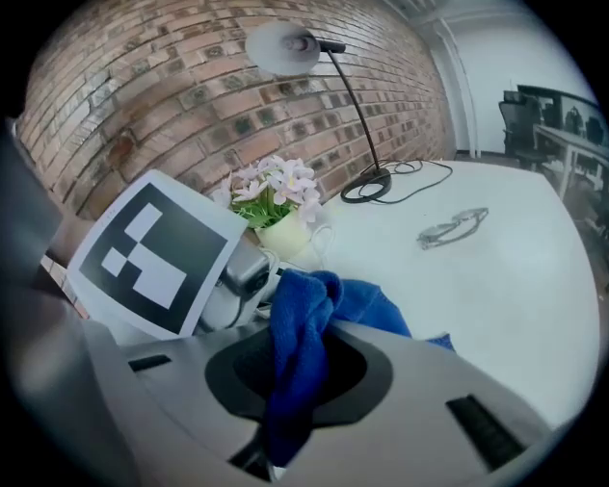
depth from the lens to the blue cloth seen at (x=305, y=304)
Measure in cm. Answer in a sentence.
The range from the camera to the blue cloth seen at (x=305, y=304) is 7.6 cm.
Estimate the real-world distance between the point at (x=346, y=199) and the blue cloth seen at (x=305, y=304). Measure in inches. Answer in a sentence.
The point at (x=346, y=199) and the blue cloth seen at (x=305, y=304) are 14.2 in apart.
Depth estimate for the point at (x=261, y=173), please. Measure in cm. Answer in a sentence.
The point at (x=261, y=173) lies at roughly 25.3 cm from the camera.
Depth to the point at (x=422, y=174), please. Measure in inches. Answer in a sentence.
The point at (x=422, y=174) appears at a camera distance of 12.9 in.
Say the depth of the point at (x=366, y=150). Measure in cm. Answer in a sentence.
Measured from the camera, the point at (x=366, y=150) is 48.8 cm away.
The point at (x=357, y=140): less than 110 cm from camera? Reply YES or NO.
YES.
